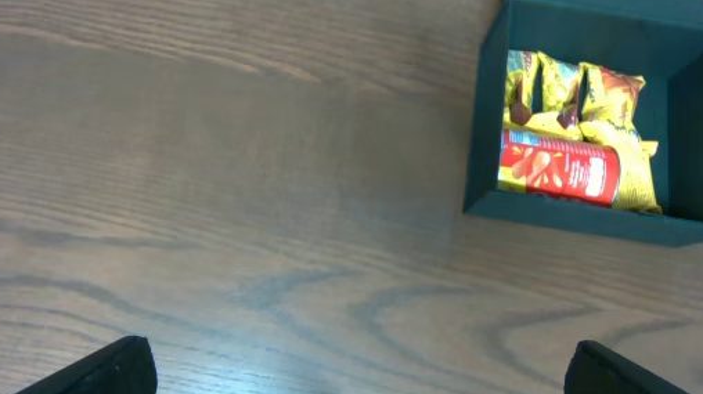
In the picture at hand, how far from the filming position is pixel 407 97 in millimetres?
449

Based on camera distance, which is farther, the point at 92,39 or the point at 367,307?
the point at 92,39

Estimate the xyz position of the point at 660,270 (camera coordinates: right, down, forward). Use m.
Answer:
(0.284, 0.067, 0.405)

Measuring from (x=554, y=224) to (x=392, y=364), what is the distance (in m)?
0.189

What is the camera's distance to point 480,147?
0.403 m

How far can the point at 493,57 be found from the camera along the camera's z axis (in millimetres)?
411

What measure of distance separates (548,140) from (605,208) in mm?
72

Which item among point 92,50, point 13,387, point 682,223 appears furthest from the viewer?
point 92,50

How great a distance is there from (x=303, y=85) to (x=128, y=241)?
0.220 metres

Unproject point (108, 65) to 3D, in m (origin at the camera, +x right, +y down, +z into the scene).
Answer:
(-0.242, -0.131, 0.451)

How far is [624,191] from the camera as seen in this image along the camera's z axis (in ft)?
1.293

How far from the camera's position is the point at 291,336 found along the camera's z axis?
0.382 m

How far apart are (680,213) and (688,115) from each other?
0.307 ft

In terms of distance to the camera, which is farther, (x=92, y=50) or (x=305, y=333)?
(x=92, y=50)

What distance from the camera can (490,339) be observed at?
384 millimetres

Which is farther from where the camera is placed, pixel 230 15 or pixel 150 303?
pixel 230 15

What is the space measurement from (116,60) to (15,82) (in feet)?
0.323

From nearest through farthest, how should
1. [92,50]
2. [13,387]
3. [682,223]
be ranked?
[682,223]
[13,387]
[92,50]

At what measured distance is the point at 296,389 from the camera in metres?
0.370

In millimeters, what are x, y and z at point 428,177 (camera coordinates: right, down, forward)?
(73, -18, 425)

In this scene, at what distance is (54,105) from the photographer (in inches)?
17.22

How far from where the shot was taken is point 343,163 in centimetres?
42.7

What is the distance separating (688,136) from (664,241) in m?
0.105
